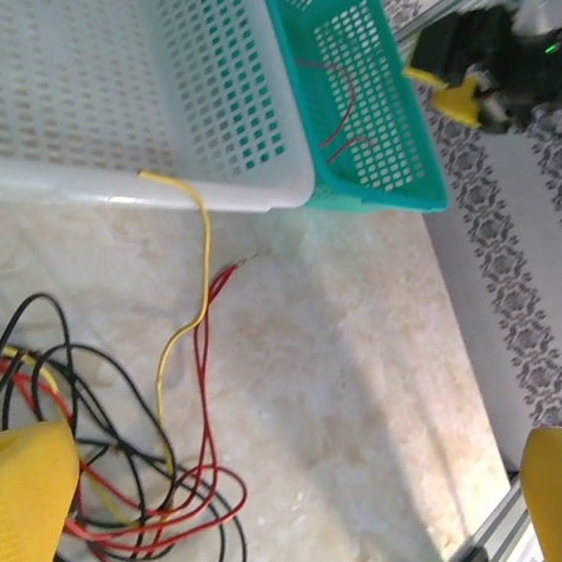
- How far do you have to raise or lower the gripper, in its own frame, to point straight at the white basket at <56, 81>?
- up: 0.040 m
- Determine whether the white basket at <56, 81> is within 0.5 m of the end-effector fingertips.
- yes
